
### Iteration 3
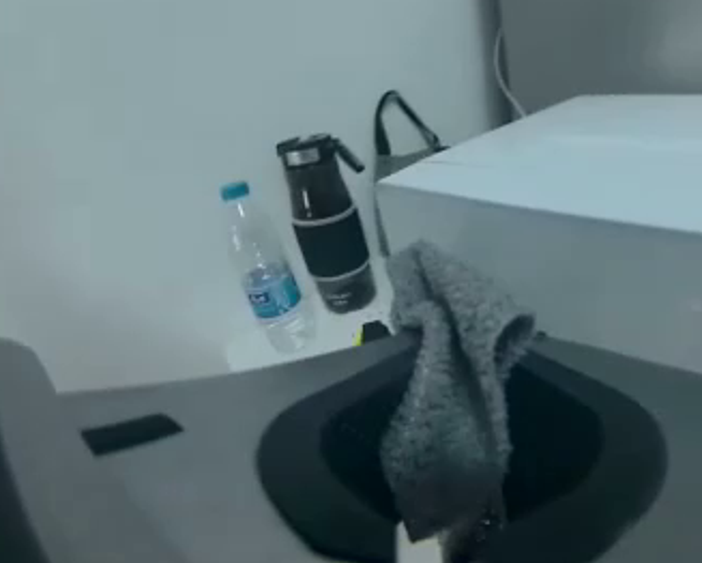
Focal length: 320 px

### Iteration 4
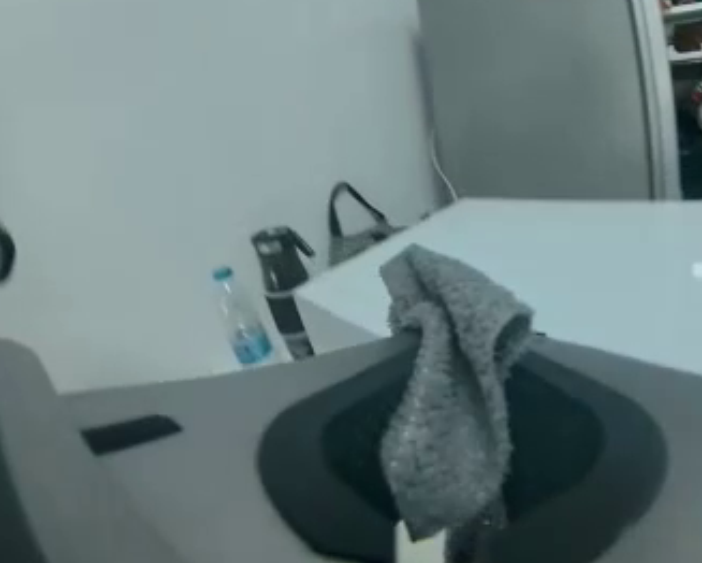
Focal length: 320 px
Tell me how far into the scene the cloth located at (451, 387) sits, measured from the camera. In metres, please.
~0.090 m
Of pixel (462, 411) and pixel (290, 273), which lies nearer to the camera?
pixel (462, 411)
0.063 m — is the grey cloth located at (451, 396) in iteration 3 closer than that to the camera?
no
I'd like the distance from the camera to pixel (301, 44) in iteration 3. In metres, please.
~0.406 m
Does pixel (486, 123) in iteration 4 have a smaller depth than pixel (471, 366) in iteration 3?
no
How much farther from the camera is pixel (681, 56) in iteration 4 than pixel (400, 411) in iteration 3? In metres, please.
1.167 m
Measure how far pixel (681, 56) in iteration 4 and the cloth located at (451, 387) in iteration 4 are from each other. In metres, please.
~3.346 m
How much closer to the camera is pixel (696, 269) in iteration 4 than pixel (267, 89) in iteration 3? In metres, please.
0.257 m
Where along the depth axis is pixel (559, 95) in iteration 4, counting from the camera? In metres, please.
~0.479 m
